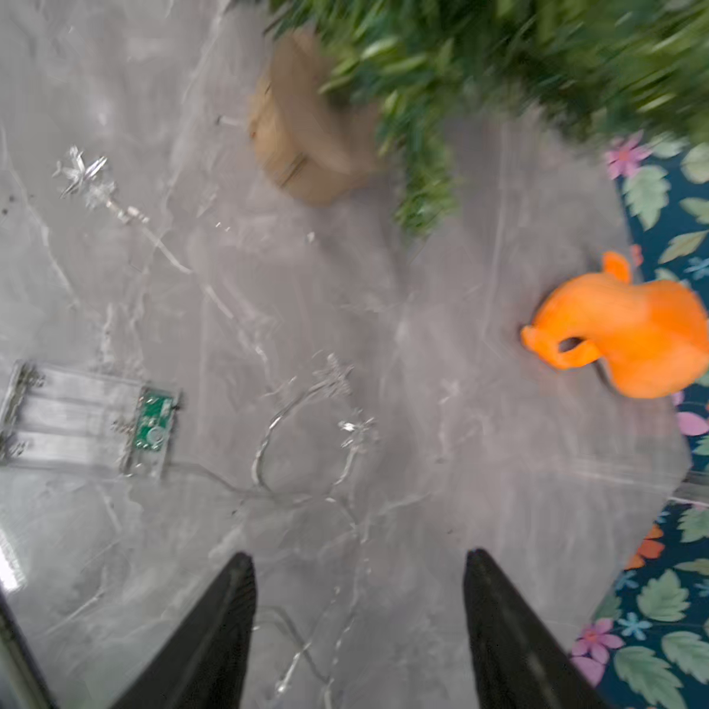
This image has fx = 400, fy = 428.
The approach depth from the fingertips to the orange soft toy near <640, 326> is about 11.6 in.
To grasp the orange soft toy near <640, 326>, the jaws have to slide right.
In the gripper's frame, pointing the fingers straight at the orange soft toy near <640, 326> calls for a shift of 11.0 in right and 2.8 in down.
